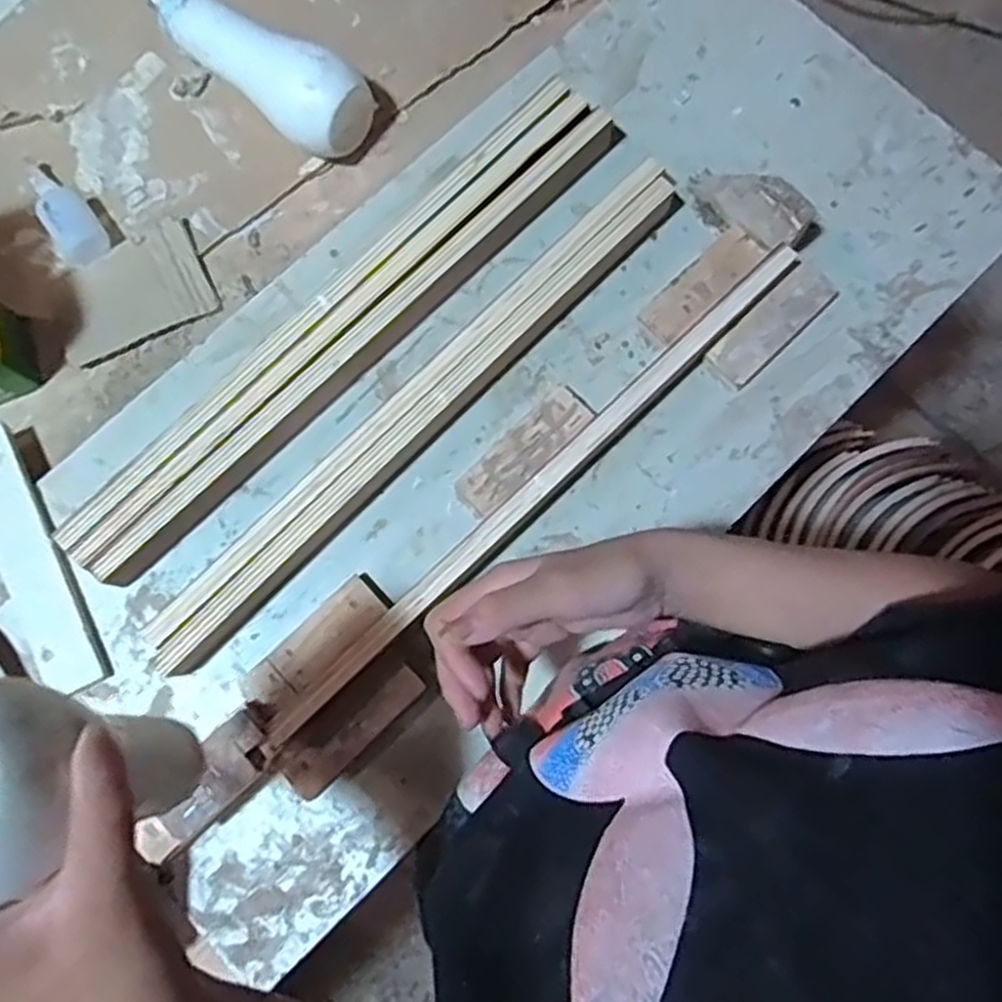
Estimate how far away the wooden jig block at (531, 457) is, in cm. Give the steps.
Endpoints: (465, 505), (579, 398)
Physical size ≈ 10.5 cm
Apparent size = √((579 - 465)² + (505 - 398)²) = 156 px
Focal length ≈ 800 px
Distance = focal length × physical size / apparent size = 800 × 10.5 / 156 = 53.8 cm
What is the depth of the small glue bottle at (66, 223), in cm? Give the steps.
Endpoints: (36, 167), (93, 261)
Physical size ≈ 8.0 cm
Apparent size = √((93 - 36)² + (261 - 167)²) = 110 px
Distance = focal length × physical size / apparent size = 800 × 8.0 / 110 = 58.2 cm
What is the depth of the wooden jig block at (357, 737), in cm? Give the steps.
Endpoints: (287, 782), (414, 670)
Physical size ≈ 10.6 cm
Apparent size = √((414 - 287)² + (782 - 670)²) = 169 px
Distance = focal length × physical size / apparent size = 800 × 10.6 / 169 = 50.2 cm
